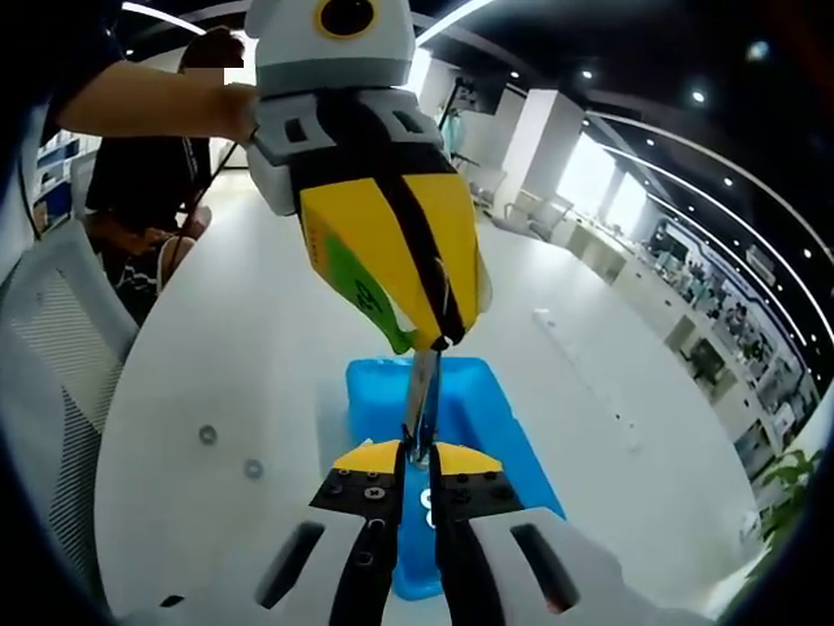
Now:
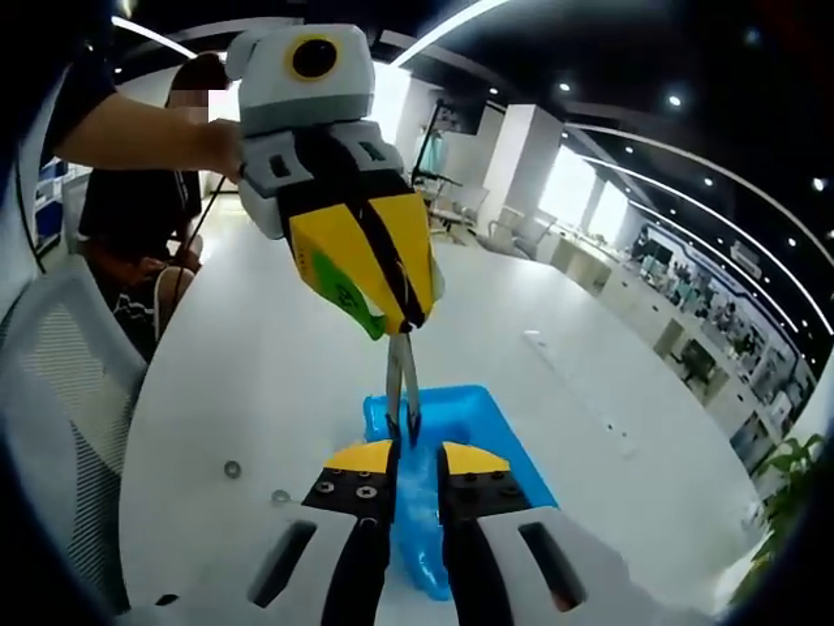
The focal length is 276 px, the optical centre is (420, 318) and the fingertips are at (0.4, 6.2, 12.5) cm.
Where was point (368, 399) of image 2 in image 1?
[353, 364]
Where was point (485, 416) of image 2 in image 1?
[484, 394]
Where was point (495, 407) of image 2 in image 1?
[497, 385]
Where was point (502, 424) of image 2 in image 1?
[503, 404]
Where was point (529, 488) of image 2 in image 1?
[524, 485]
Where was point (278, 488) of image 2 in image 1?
[253, 458]
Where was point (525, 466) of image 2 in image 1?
[525, 455]
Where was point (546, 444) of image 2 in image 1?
[550, 430]
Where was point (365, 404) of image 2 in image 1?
[345, 369]
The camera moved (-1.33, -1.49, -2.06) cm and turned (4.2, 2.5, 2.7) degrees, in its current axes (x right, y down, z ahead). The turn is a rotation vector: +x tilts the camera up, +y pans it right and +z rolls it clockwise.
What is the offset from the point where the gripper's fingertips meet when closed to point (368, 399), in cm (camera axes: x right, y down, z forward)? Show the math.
In image 1: (353, 364)
Lens distortion: small
Corrected for the turn = (353, 364) rotated by (-4.2, -2.5, -2.7) degrees = (342, 389)
Shift in x = 342 - 368 = -26 px
Pixels from centre = 342 - 420 = -78 px
Depth = (focal length * move right - pixels from centre * move ahead) / shift = (276 * (-1.33) - (-78) * (-2.06)) / (-26) = (-367.08 - 160.68) / (-26) = -527.76 / (-26) = 20.3 cm
Right of the camera: about -4.0 cm
Down from the camera: about 6.3 cm
Offset = (right, down, depth) - fingertips = (-4.0, 6.3, 20.3) - (0.4, 6.2, 12.5) = (-4.4, 0.1, 7.8) cm
Between the fingers? no
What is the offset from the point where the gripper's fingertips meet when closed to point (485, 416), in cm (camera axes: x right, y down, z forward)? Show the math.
In image 1: (484, 394)
Lens distortion: small
Corrected for the turn = (484, 394) rotated by (-4.2, -2.5, -2.7) degrees = (477, 413)
Shift in x = 477 - 485 = -8 px, too small to triangulate
Depth by eye: about 24.9 cm
Right of the camera: about 6.3 cm
Down from the camera: about 9.5 cm
Offset = (right, down, depth) - fingertips = (6.3, 9.5, 24.9) - (0.4, 6.2, 12.5) = (5.9, 3.3, 12.4) cm
Between the fingers? no
